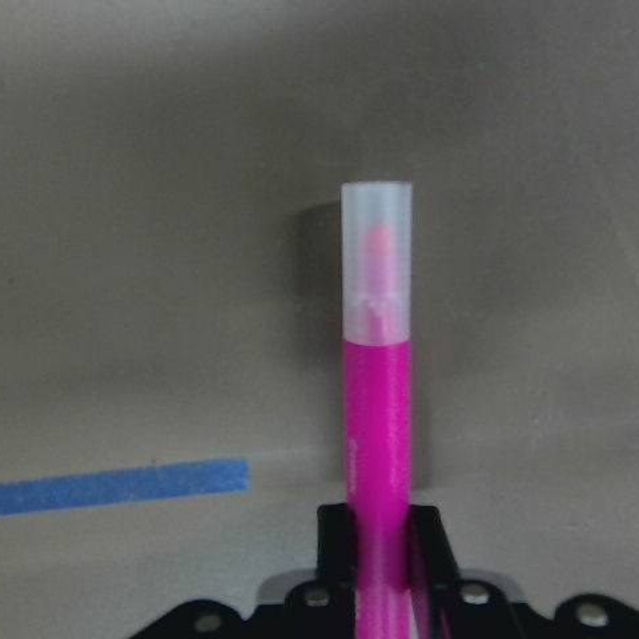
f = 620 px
Is the separation between the pen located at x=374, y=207 and the tool tip below 7 inches?
yes

